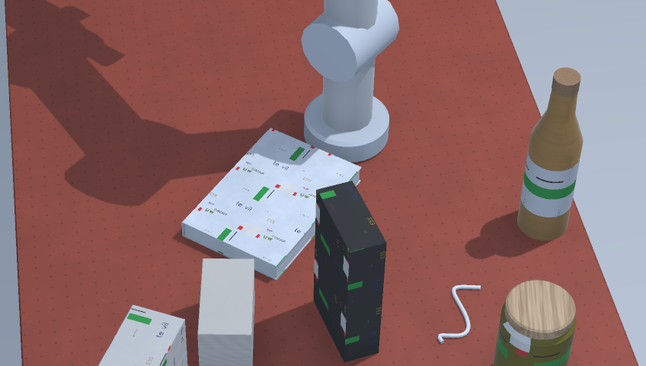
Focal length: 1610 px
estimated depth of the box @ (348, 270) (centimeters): 166
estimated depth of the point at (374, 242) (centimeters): 165
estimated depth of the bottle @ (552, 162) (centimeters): 182
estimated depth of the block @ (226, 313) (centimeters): 172
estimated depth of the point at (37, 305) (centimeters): 182
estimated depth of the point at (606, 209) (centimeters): 294
